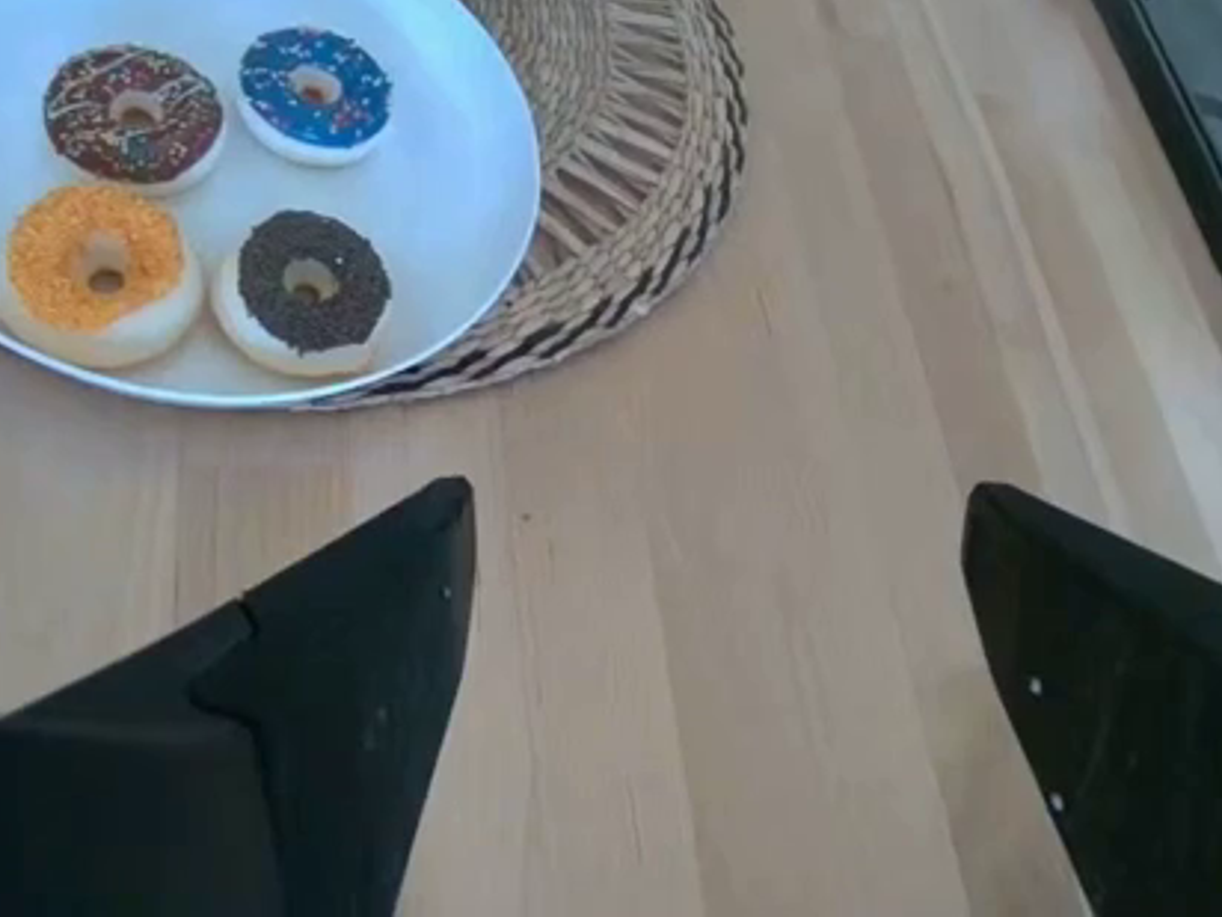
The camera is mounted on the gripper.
The dark sprinkled donut at (315, 321) measures 46 mm across.
In this image, the depth of the dark sprinkled donut at (315, 321) is roughly 272 mm.
